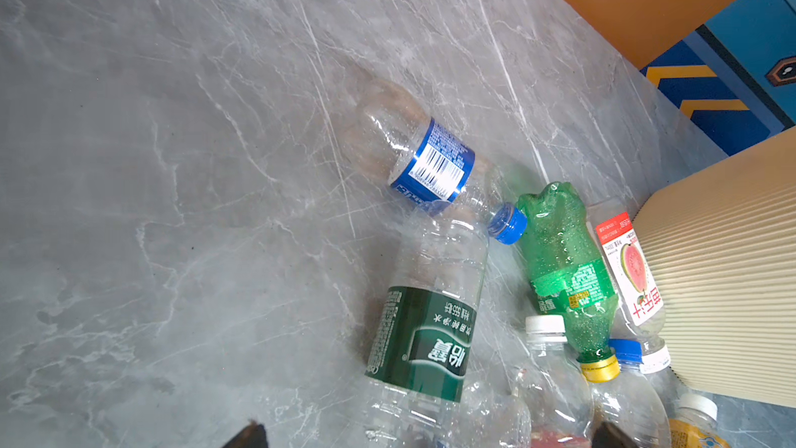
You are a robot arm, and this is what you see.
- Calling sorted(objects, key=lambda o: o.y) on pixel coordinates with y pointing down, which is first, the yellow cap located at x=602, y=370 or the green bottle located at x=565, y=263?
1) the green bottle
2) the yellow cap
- 1)
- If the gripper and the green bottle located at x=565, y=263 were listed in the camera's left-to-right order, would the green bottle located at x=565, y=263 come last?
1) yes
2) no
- 1)
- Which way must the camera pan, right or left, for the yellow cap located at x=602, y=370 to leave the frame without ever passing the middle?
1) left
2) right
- 1)
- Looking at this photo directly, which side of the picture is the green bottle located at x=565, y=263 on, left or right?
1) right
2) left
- 1)
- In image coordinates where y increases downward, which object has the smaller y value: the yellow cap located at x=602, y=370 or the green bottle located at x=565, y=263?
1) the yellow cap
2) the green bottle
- 2)
